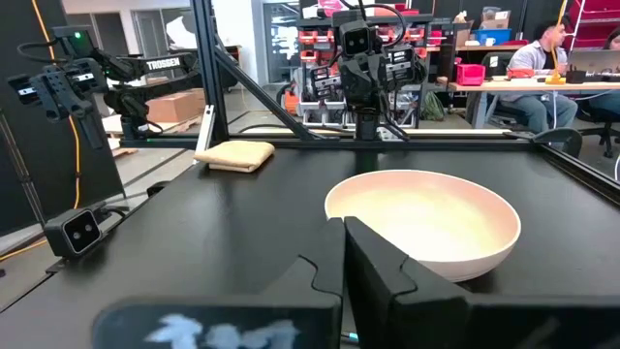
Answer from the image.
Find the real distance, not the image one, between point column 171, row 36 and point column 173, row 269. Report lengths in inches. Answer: approximately 203.3 inches
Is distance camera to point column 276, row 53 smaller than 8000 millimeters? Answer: yes
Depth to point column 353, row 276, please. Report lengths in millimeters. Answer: approximately 87 millimeters
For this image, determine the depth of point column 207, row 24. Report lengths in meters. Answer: approximately 0.655 meters
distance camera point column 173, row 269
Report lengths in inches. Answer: approximately 14.0 inches
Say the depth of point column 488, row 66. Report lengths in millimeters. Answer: approximately 2194 millimeters
